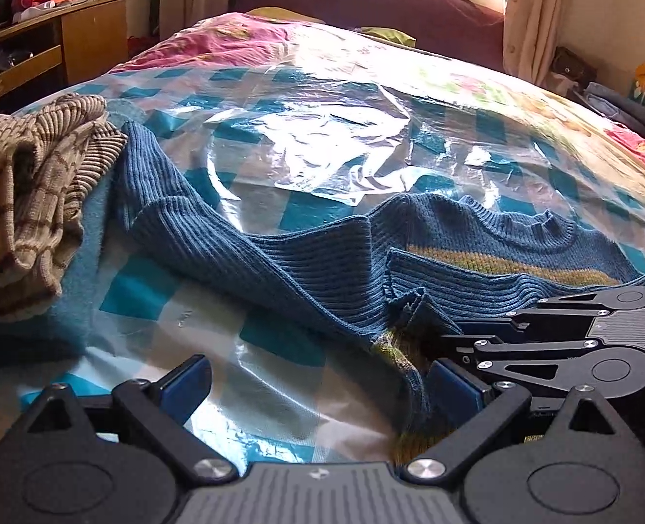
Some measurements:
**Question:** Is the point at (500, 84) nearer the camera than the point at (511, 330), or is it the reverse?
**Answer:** point at (511, 330)

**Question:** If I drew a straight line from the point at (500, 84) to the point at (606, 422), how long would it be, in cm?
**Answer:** 110.1

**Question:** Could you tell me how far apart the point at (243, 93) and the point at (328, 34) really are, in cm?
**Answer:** 59.9

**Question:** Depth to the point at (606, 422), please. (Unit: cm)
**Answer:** 6.4

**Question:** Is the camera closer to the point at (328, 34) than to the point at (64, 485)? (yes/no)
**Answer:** no

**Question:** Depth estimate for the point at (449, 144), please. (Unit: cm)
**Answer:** 47.3

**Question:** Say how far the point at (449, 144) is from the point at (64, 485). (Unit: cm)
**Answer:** 52.7

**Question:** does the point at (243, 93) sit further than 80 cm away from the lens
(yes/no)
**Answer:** no

